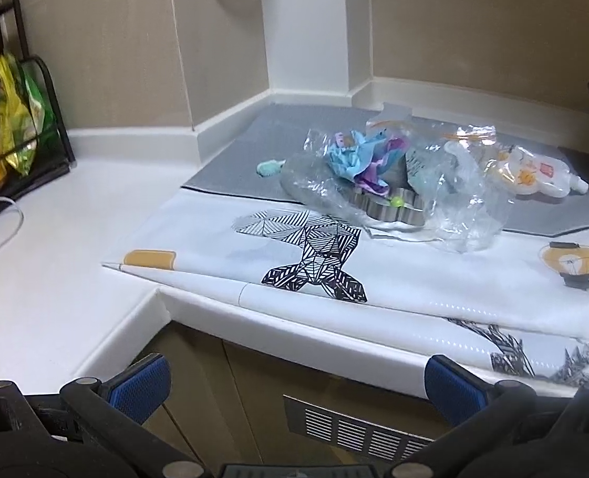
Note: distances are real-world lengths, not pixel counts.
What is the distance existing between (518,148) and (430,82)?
326 mm

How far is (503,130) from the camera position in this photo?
0.66 meters

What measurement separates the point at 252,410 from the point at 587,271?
16.04 inches

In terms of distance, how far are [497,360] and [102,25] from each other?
0.65m

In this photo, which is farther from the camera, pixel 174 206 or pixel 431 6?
pixel 431 6

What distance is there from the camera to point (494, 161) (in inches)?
17.10

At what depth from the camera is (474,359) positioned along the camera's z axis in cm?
23.5

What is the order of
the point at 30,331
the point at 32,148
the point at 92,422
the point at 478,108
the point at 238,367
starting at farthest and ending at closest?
1. the point at 478,108
2. the point at 32,148
3. the point at 238,367
4. the point at 30,331
5. the point at 92,422

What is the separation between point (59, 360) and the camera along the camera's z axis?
0.27 m

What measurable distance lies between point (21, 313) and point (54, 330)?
64mm

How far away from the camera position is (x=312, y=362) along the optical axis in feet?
0.97

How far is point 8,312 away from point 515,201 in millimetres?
572

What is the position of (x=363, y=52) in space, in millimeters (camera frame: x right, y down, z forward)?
(128, -356, 679)

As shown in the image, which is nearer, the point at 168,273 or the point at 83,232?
the point at 168,273

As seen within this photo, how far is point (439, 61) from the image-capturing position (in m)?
0.67

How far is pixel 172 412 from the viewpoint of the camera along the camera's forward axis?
400 millimetres

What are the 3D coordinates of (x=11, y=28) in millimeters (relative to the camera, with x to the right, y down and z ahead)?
(-546, -419, 531)

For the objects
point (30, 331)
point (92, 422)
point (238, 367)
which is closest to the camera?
point (92, 422)

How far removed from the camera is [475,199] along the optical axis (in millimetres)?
377

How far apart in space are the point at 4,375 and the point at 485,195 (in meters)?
0.50

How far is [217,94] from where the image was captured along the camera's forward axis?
1.841 ft

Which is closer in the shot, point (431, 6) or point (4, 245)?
point (4, 245)

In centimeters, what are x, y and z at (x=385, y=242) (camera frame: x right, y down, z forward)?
(8.2, 0.2, 35.0)
